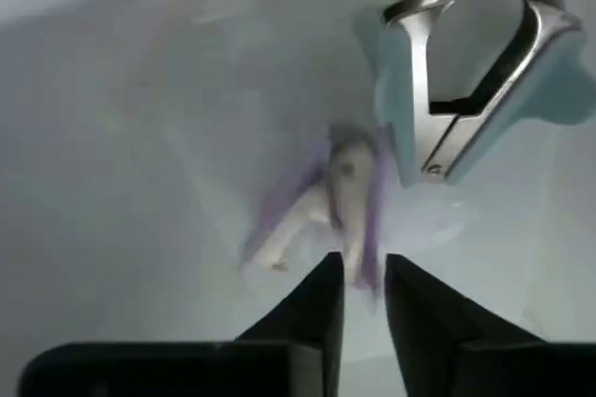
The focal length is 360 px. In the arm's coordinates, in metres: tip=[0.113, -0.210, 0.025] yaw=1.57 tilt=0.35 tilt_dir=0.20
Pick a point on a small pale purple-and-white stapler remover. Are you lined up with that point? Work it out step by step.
Small pale purple-and-white stapler remover: at (326, 210)
Going straight down, the gripper lands at: (351, 210)
Error right in the image ≈ -0.009 m
Error up in the image ≈ -0.001 m
Image right, in the arm's axes = (cos(yaw), sin(yaw)) = (cos(1.57), sin(1.57)) = (0.001, 1.000)
Image up, in the arm's axes = (-sin(yaw), cos(yaw)) = (-1.000, 0.001)
Move = error right × image right + error up × image up = -0.009 × (0.001, 1.000) + (-0.001) × (-1.000, 0.001) = (0.001, -0.009) m
New position = tip + move = (0.113, -0.210) + (0.001, -0.009) = (0.114, -0.219) m
Length of the move = √(0.001² + (-0.009)²) = 0.009 m
Lined up (within 0.02 m)? 0.009 < 0.02, so yes
